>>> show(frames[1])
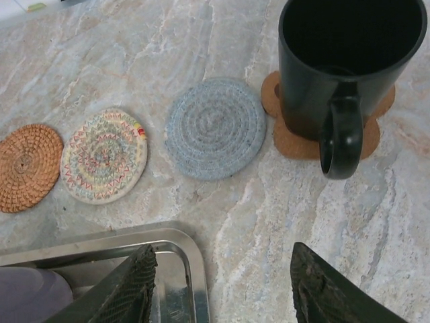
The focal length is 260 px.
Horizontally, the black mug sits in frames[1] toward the right.
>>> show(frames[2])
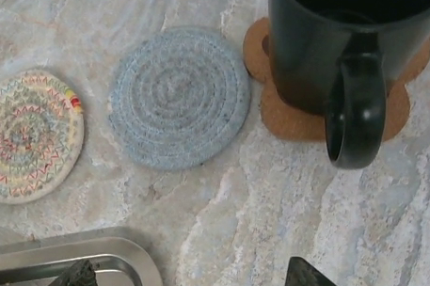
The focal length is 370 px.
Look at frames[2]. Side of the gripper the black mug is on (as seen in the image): right
